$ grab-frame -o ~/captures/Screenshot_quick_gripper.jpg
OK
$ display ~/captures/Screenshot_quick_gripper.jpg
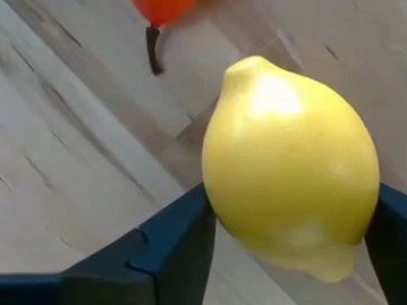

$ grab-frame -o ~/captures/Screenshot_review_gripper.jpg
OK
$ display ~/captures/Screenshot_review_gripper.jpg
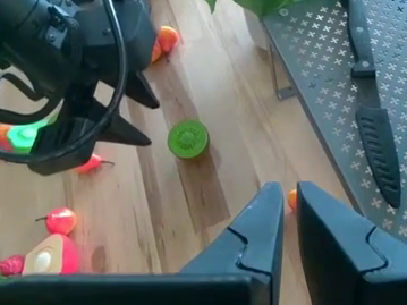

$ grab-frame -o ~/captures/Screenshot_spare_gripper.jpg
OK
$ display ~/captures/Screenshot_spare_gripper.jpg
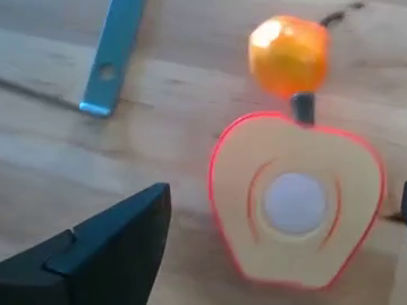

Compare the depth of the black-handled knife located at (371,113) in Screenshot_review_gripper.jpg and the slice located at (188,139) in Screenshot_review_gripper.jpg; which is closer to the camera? the black-handled knife
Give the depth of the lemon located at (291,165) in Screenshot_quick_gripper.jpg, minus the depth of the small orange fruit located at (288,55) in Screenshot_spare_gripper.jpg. -48 mm
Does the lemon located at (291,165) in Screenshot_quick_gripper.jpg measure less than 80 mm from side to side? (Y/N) Y
